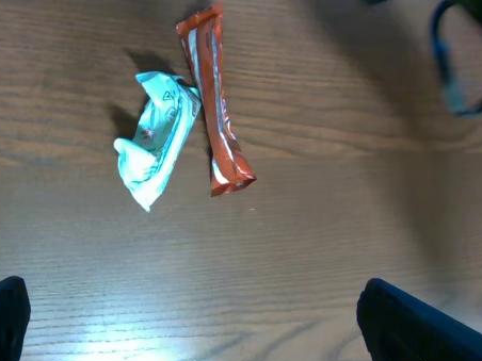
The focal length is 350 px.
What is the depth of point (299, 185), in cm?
37.5
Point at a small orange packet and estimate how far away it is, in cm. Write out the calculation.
Pixel: (199, 30)
Edge pixels: (198, 12), (233, 191)
Size in the image = √((233 - 198)² + (191 - 12)²) = 182 px
Physical size ≈ 17.3 cm
Distance = focal length × physical size / size in the image = 350 × 17.3 / 182 = 33.3 cm
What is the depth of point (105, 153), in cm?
32.1
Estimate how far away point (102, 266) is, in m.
0.319
